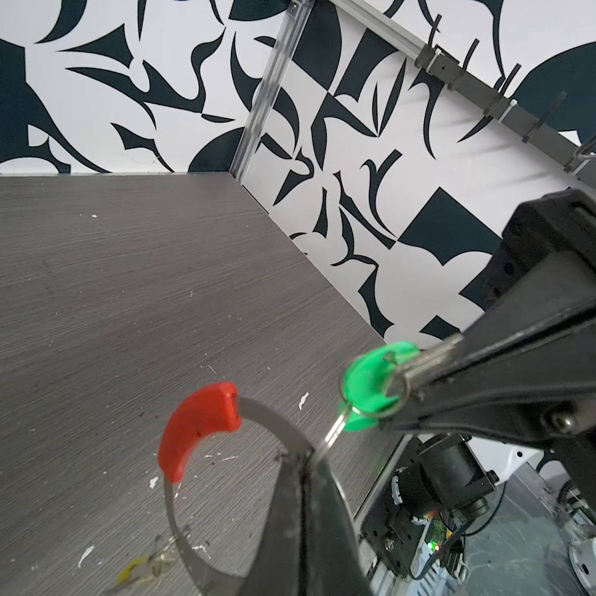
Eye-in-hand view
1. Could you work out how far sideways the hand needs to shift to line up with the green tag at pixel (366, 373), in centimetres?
2 to the right
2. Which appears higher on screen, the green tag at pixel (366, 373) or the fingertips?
the green tag at pixel (366, 373)
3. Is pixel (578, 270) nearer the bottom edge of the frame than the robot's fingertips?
no
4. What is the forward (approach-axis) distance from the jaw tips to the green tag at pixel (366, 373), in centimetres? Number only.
2
